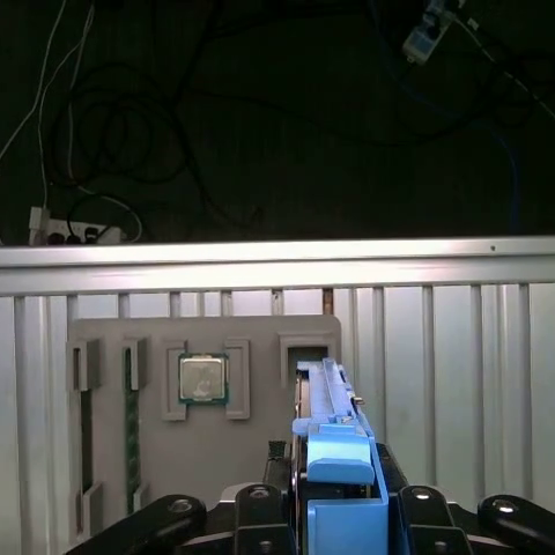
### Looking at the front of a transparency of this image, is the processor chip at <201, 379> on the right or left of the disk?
Left

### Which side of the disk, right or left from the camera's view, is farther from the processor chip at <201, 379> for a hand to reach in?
Right

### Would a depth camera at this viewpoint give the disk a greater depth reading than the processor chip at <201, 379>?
No

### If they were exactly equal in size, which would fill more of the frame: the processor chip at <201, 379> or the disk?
The disk

